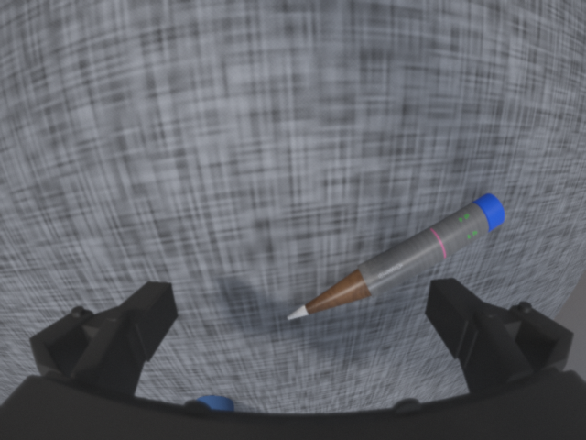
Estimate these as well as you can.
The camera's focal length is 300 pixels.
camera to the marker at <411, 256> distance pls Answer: 13.3 cm
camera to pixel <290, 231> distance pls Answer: 13.1 cm
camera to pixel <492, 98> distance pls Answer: 11.1 cm
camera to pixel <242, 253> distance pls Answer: 13.3 cm
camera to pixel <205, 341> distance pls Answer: 16.4 cm
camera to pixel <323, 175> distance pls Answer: 11.9 cm
